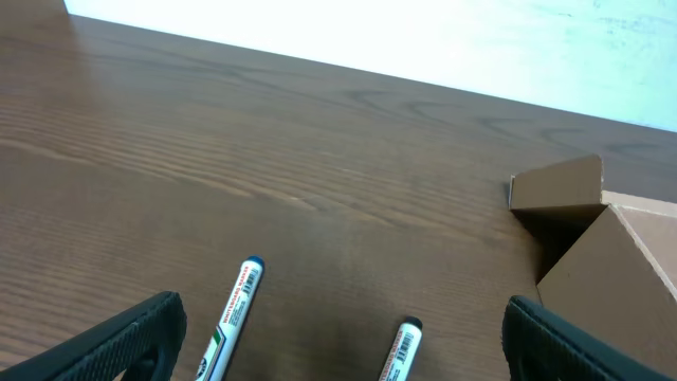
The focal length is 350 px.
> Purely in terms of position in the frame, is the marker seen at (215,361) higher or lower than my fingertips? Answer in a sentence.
In the frame, the marker seen at (215,361) appears lower than the fingertips.
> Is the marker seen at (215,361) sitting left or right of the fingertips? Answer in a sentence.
Measured against the claw, the marker seen at (215,361) lies left.
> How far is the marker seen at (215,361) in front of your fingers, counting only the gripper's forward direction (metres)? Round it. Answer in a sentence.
In the pointing direction, the distance still to close between the jaws and the marker seen at (215,361) is 0.07 m.
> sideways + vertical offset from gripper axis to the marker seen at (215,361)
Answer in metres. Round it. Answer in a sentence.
The sideways and vertical offset from the gripper's axis to the marker seen at (215,361) is 0.07 m to the left and 0.11 m down.
